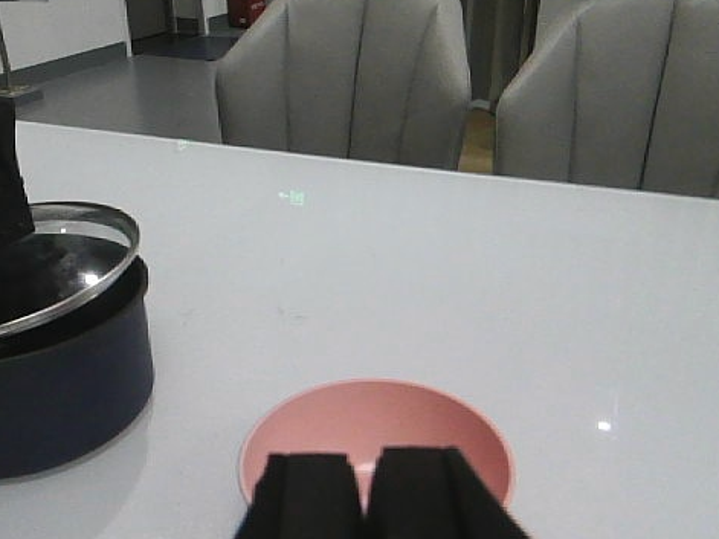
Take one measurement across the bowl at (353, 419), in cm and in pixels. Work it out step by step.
Actual span ~ 13.5 cm
Edges: (245, 442), (504, 442)
Span in the image = 504 - 245 = 259 px
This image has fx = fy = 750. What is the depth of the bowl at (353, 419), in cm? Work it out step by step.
Distance from the camera = focal length * actual span / span in the image = 750 * 13.5 / 259 = 39.1 cm
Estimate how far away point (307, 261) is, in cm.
69.8
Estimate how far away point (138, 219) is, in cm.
79.0
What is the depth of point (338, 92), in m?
1.410
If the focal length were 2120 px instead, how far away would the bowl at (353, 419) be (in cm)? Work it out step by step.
Distance from the camera = focal length * actual span / span in the image = 2120 * 13.5 / 259 = 110.5 cm
